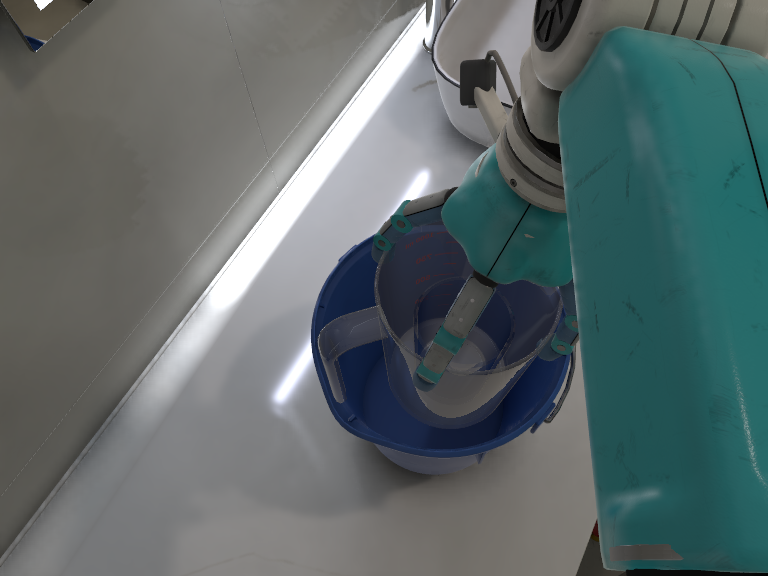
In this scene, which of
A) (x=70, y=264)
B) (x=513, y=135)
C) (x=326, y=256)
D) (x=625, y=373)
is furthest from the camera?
(x=326, y=256)

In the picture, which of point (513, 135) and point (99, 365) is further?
point (99, 365)

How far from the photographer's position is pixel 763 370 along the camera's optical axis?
0.140 metres

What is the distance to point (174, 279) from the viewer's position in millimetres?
775

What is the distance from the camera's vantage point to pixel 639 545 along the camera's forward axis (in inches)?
5.64

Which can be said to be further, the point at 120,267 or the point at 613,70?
the point at 120,267

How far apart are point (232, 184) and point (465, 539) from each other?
1.704 feet

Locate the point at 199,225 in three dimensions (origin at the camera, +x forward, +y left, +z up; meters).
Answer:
(0.775, 0.232, 0.079)

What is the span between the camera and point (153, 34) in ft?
1.896

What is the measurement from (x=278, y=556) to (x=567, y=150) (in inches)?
24.26

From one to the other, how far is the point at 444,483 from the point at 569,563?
15.8cm

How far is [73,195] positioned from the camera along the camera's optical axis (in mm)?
573

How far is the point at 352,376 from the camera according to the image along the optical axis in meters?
0.712

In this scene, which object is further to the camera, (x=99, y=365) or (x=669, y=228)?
(x=99, y=365)

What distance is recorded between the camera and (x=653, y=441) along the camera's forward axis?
0.150m

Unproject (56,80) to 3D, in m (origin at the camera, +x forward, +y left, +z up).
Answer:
(0.506, 0.269, 0.170)

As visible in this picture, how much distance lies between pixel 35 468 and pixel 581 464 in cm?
62.2

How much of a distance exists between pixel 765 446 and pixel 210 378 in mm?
734

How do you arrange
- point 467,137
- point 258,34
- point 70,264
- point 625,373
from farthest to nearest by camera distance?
point 467,137, point 258,34, point 70,264, point 625,373

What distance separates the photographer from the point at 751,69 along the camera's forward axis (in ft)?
0.614

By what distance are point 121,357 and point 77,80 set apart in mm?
346

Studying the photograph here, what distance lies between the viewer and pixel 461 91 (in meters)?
0.358

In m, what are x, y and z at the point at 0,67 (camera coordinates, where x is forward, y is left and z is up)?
(0.459, 0.286, 0.164)
